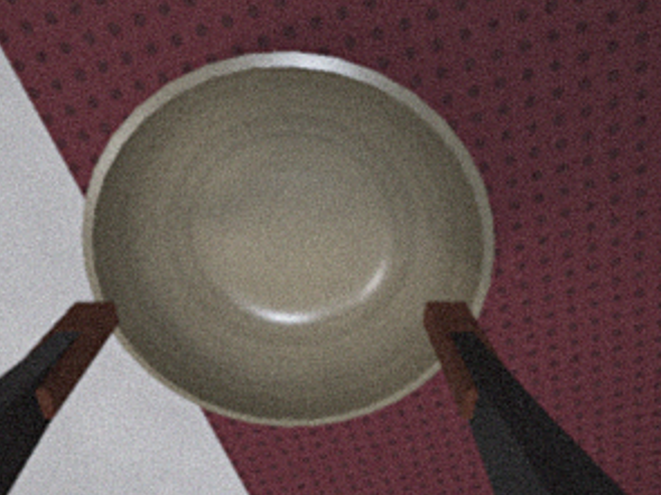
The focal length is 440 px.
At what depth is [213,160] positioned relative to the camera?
14.8 cm

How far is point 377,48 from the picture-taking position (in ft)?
0.469

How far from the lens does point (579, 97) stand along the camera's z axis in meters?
0.152

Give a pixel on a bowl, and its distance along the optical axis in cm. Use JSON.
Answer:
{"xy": [285, 236], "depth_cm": 16.3}

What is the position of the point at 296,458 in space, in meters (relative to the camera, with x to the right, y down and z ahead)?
(-0.017, 0.104, 0.215)

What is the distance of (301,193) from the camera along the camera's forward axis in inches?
6.16

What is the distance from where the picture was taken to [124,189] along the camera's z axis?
0.133 metres

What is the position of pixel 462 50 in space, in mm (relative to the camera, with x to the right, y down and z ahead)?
(41, -62, 144)

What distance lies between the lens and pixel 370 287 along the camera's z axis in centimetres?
17.1

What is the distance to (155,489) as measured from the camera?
22.2 centimetres

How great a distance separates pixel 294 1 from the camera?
0.137 meters
